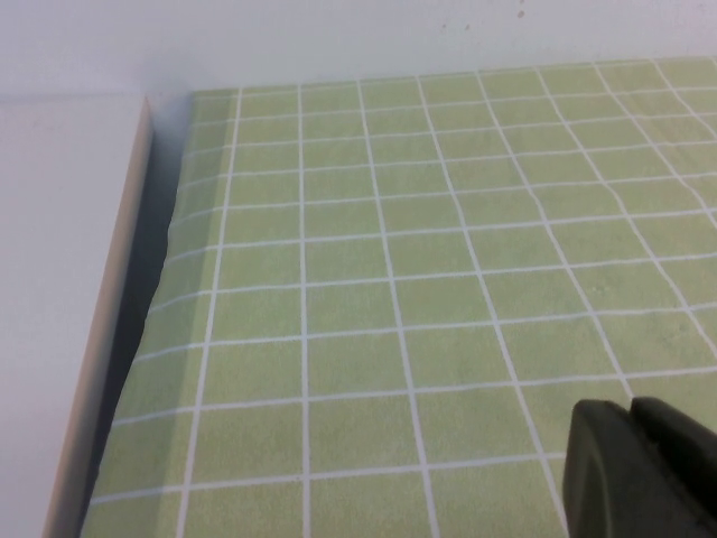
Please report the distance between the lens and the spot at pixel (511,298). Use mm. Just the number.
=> 384
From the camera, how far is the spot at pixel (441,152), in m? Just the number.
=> 0.52
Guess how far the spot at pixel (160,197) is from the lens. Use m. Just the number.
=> 0.61
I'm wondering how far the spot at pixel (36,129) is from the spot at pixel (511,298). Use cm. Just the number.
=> 42
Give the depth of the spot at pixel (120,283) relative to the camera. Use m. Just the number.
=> 0.44
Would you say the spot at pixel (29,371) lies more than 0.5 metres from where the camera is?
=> no
